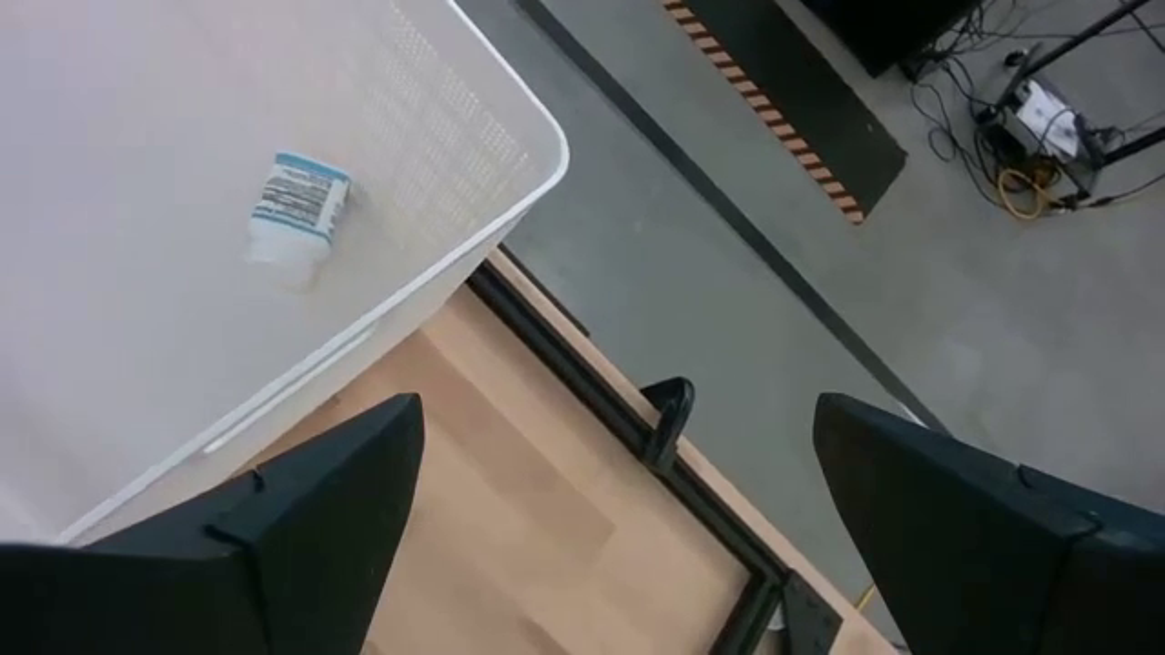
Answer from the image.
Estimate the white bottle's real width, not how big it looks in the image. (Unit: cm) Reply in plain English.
The white bottle is approximately 4.7 cm in width.
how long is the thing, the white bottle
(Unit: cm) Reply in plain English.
Along its longest axis, the white bottle measures 8.1 cm.
